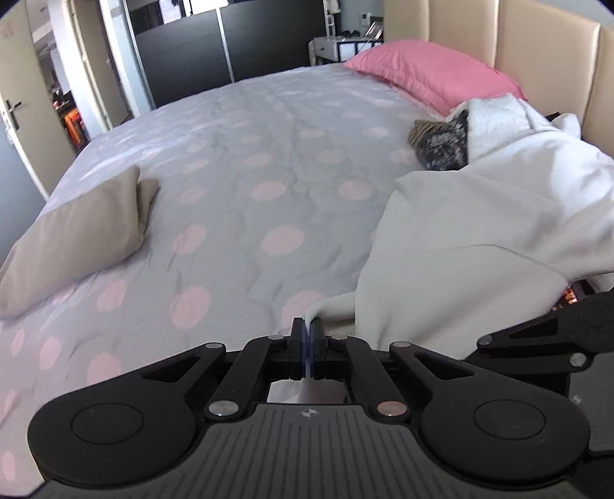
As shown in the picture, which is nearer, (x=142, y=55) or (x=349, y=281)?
(x=349, y=281)

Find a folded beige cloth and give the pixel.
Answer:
(77, 234)

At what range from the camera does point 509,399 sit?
0.171 feet

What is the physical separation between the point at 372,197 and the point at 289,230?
167mm

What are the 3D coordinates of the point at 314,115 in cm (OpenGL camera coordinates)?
(1.1, 43.2, -81.2)

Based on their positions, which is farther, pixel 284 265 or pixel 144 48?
pixel 144 48

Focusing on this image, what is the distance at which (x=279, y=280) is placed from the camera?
402 millimetres

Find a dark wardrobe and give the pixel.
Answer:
[230, 42]

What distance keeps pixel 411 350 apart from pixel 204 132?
0.942 metres

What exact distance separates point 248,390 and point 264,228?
42.6cm

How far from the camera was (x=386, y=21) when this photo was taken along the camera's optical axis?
1.312m

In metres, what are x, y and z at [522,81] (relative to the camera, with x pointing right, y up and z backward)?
(0.852, 0.696, -0.740)

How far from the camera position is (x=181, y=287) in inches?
16.00

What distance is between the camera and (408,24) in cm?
116.5

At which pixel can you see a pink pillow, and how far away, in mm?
[434, 73], 792 mm

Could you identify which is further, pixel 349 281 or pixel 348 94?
pixel 348 94

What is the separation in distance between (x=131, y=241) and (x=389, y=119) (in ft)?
2.449

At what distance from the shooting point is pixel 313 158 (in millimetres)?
627

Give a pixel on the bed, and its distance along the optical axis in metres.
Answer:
[250, 173], 0.611 metres

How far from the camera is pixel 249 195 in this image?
551mm

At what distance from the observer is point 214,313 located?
372 millimetres

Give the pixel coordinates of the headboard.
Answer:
[545,46]

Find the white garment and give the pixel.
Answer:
(480,246)
